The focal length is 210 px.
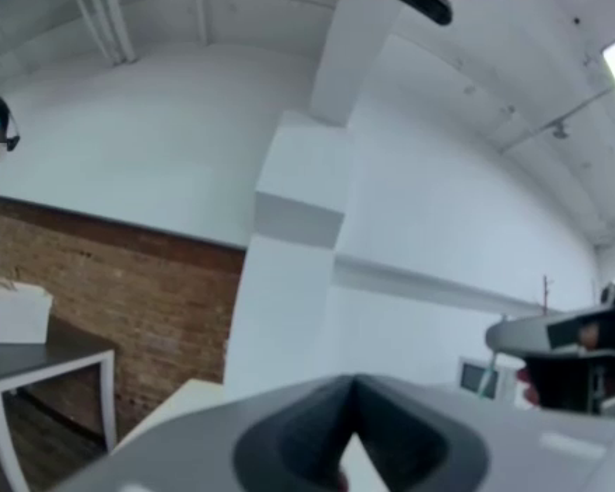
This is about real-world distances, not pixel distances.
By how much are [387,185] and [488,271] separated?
0.998 m

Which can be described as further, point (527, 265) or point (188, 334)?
point (527, 265)

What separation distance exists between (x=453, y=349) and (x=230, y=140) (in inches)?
78.32

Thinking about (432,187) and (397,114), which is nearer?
(432,187)

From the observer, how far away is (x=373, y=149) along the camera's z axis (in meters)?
1.314

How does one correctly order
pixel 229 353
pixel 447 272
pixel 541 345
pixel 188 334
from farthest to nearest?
pixel 447 272, pixel 188 334, pixel 229 353, pixel 541 345

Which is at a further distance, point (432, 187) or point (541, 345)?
point (432, 187)

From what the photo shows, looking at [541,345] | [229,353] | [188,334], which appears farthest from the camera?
[188,334]

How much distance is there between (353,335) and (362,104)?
5.400 ft

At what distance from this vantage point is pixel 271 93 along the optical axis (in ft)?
4.438

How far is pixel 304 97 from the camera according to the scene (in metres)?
1.394

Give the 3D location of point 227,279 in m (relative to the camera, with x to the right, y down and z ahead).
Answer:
(-0.426, 0.171, 1.108)

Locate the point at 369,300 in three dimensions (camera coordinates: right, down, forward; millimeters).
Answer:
(356, 320, 1166)

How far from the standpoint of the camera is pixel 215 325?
3.399 feet

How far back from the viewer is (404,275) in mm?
1240

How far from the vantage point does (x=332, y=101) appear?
3.110 feet

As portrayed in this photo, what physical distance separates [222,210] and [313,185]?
480 millimetres

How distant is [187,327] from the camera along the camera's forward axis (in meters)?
1.014

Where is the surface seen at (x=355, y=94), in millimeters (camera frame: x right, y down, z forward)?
(193, -722, 881)

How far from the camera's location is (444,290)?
1.255m

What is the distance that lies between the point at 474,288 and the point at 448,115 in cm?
173.6

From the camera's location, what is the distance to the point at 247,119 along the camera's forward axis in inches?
49.36

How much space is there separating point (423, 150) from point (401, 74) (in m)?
0.840
